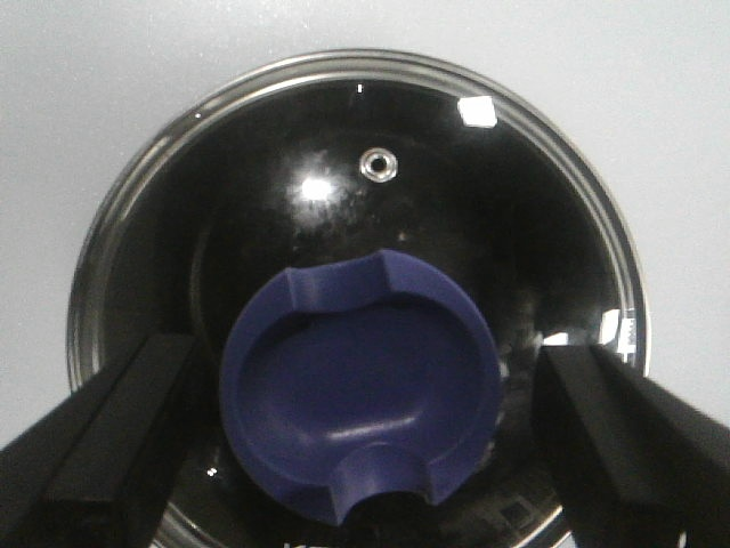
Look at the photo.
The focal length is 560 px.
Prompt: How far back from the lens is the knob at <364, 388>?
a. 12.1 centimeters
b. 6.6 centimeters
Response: a

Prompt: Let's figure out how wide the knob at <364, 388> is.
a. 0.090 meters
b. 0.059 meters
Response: b

